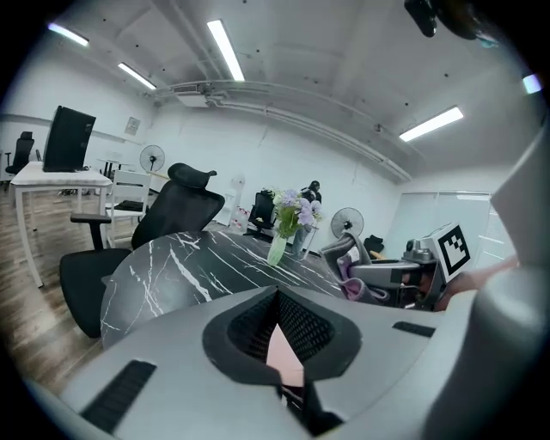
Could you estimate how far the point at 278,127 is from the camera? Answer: About 2.82 m
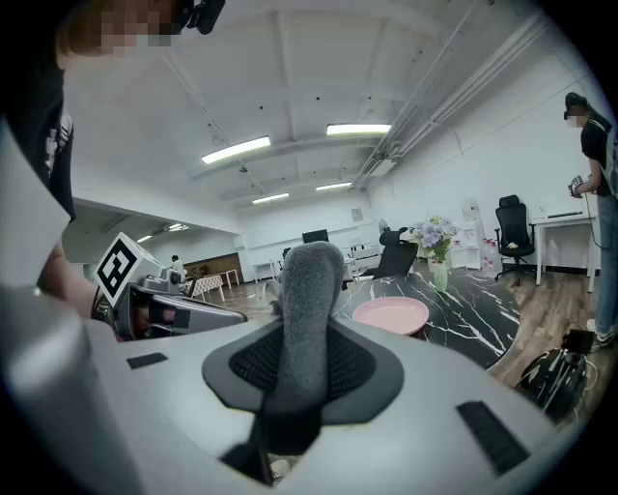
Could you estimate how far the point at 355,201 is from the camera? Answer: About 5.84 m
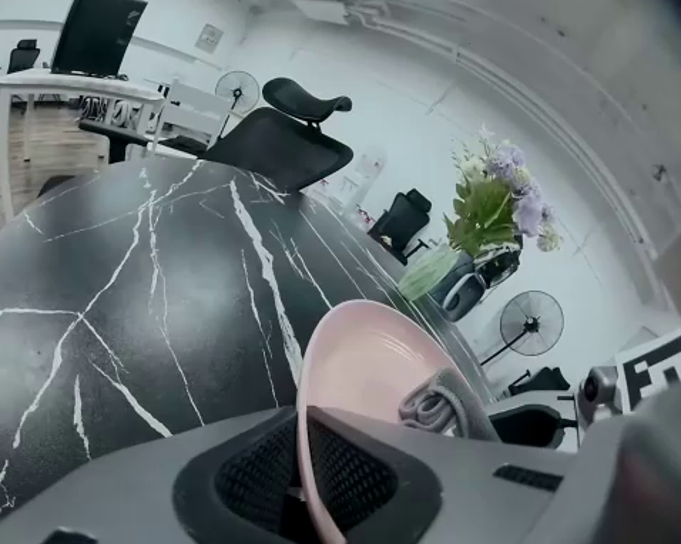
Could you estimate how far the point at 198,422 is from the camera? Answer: About 0.07 m
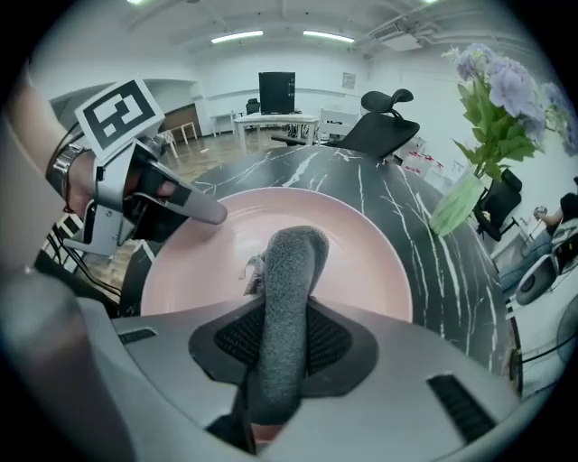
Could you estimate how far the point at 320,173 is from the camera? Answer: About 0.30 m
